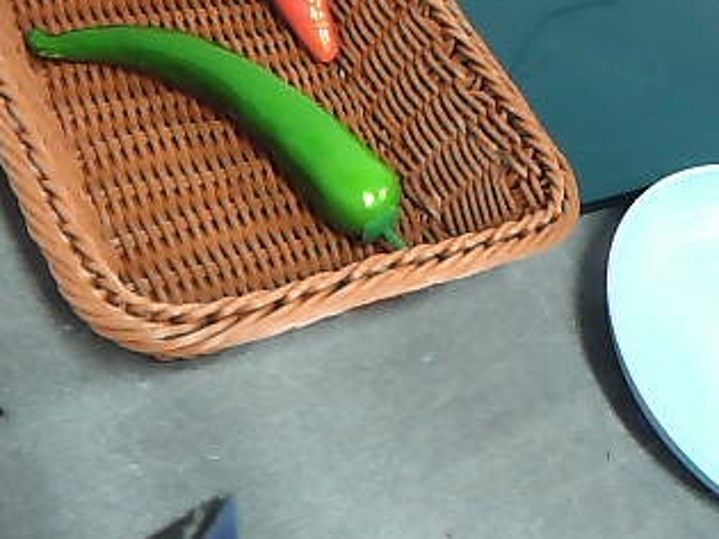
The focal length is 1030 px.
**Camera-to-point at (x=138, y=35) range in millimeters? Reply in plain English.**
It's 438 mm away.

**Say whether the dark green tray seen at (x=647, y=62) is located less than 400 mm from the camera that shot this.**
No.

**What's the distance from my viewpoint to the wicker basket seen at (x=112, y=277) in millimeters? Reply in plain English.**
That's 323 mm.

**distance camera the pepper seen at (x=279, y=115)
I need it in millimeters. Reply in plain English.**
Around 421 mm.

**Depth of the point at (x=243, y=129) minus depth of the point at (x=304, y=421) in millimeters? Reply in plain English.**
The point at (x=243, y=129) is 59 mm farther back.

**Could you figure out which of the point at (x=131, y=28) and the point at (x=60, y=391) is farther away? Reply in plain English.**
the point at (x=131, y=28)

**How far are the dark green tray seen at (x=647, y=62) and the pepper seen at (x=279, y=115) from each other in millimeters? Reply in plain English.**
~236 mm

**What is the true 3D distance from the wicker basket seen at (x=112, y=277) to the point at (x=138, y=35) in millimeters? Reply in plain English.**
They're about 151 mm apart.

